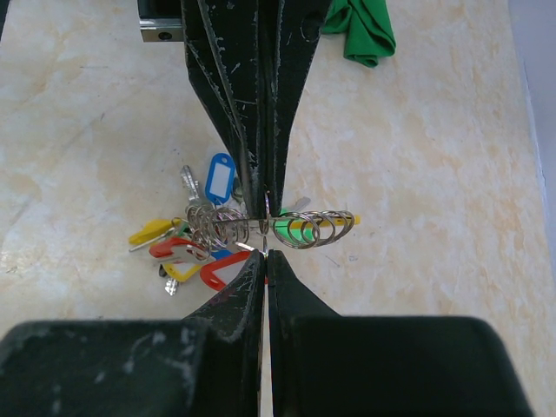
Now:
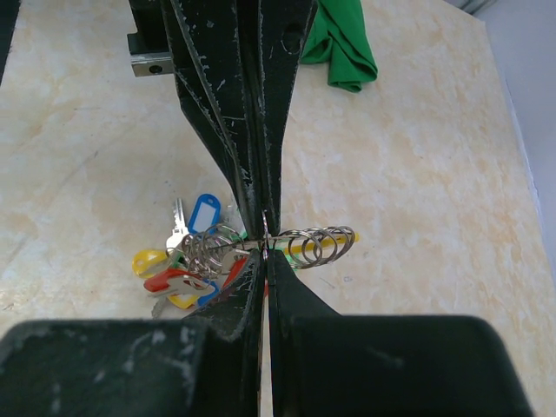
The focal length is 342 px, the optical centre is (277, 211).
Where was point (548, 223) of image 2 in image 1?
[553, 213]
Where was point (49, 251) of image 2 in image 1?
[53, 215]
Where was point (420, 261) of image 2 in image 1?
[425, 244]
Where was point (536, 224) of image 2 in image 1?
[540, 213]
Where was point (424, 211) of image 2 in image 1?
[432, 194]
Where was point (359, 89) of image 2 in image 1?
[375, 63]
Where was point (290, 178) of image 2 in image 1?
[301, 153]
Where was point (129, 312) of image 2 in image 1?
[134, 280]
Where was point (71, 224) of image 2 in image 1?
[76, 188]
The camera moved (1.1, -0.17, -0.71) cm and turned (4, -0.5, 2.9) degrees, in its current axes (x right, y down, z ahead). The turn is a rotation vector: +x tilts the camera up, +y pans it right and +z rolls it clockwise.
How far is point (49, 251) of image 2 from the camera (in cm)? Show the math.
In image 1: (53, 215)
Lens distortion: small
Corrected for the turn = (53, 215) rotated by (-4, 0.5, -2.9) degrees = (57, 250)
Disparity in x = 57 - 49 = 8 px, too small to triangulate
Estimated depth ≈ 24.2 cm
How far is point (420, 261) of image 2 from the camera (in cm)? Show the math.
In image 1: (425, 244)
Lens distortion: small
Corrected for the turn = (425, 244) rotated by (-4, 0.5, -2.9) degrees = (432, 261)
Disparity in x = 432 - 420 = 12 px
Pixels from centre = 432 - 277 = 155 px
Depth = (focal length · move right - pixels from centre · move ahead) / disparity = (342 · 1.1 - 155 · (-0.71)) / 12 = (376.2 - (-110.05)) / 12 = 486.25 / 12 = 40.5 cm
